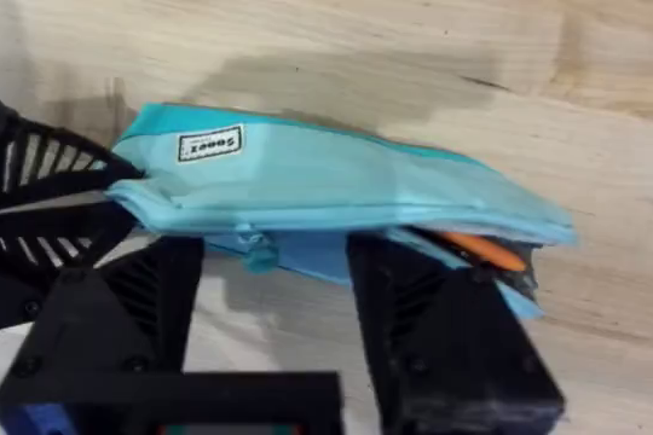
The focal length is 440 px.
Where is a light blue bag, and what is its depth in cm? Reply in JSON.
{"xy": [265, 183], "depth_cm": 20.8}
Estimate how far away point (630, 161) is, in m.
0.264
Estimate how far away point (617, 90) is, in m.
0.256
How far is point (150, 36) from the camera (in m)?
0.260
